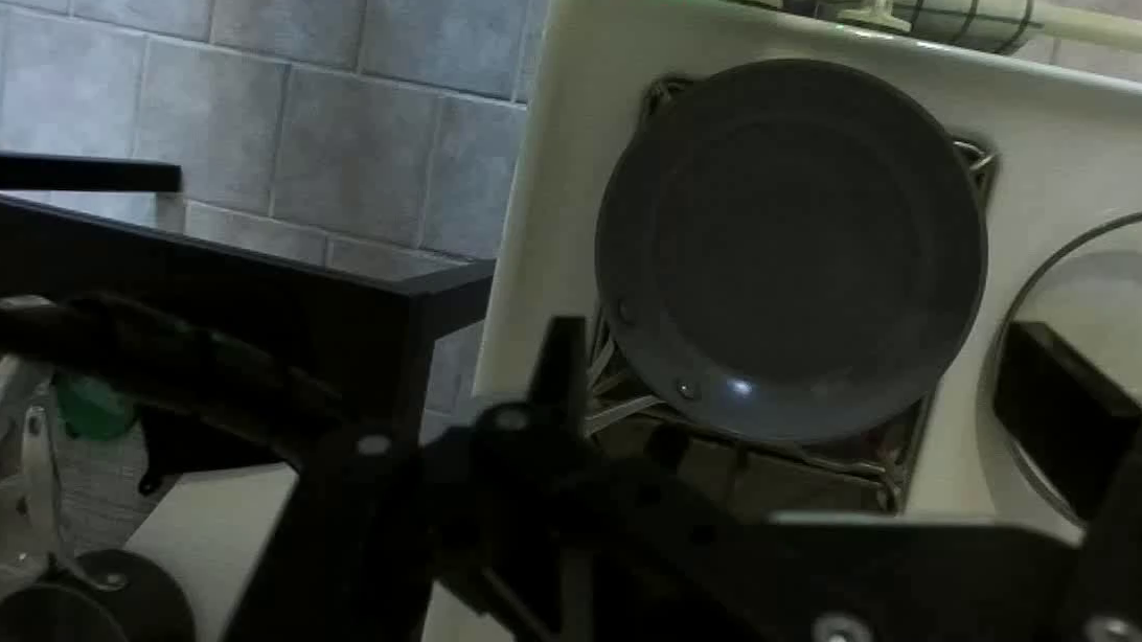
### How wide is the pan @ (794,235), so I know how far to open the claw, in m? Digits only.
0.209

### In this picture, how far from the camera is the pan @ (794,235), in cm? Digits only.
45.2

